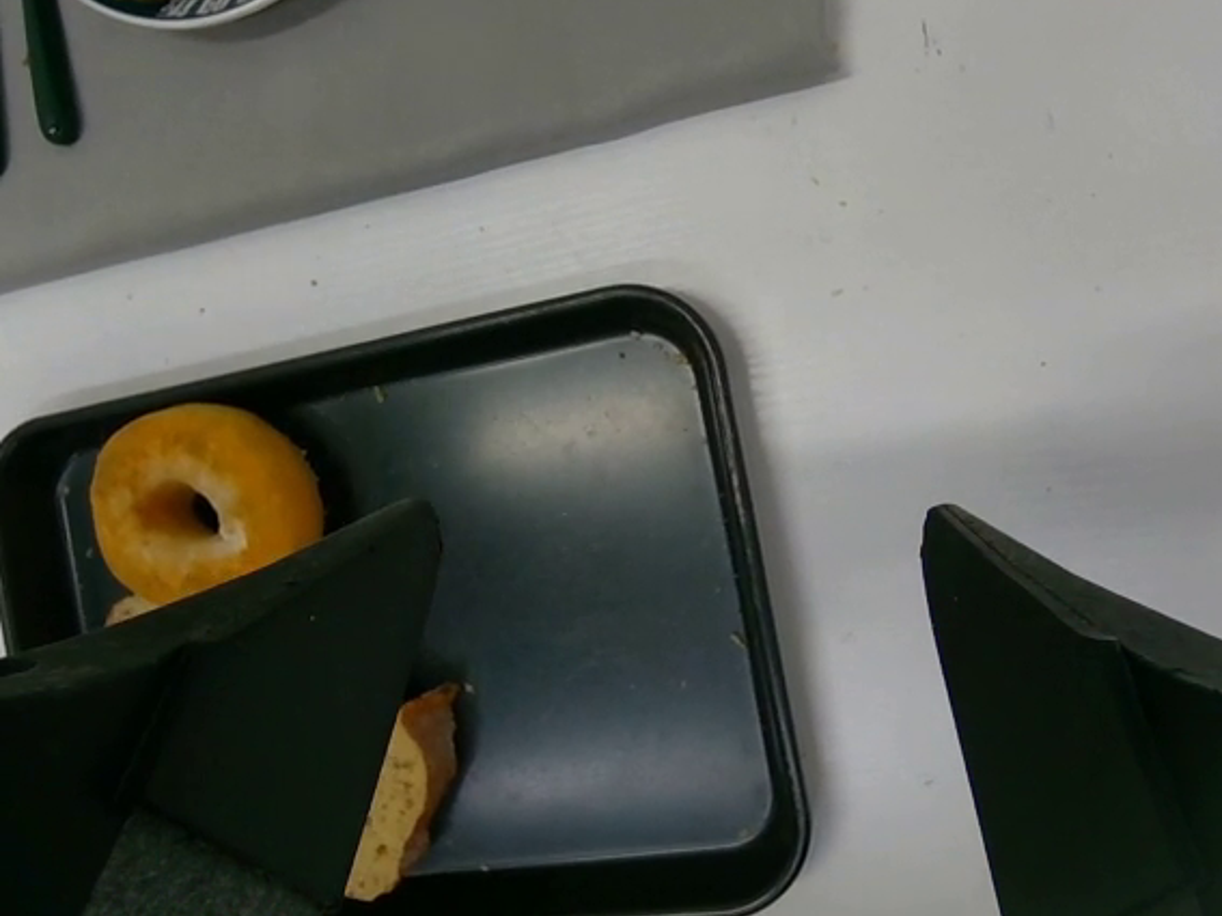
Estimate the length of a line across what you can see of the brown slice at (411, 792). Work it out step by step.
Physical size ≈ 8.5 cm
Edges: (380, 895), (444, 685)
Apparent size = √((444 - 380)² + (895 - 685)²) = 220 px
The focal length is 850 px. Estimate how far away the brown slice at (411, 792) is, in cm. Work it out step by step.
Distance = focal length × physical size / apparent size = 850 × 8.5 / 220 = 32.8 cm
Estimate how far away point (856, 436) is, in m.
0.322
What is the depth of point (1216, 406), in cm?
29.8
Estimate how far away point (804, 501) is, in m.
0.326
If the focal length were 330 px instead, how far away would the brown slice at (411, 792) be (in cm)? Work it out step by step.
Distance = focal length × physical size / apparent size = 330 × 8.5 / 220 = 12.8 cm
